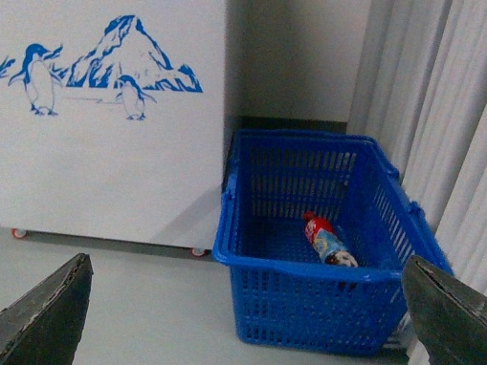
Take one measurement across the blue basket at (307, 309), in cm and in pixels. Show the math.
Physical span ≈ 32.8 cm
Opposite edges: (217, 231), (443, 254)
Apparent span = √((443 - 217)² + (254 - 231)²) = 227 px
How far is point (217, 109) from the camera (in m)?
0.67
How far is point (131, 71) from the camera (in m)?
0.65
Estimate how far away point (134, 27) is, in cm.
60.6
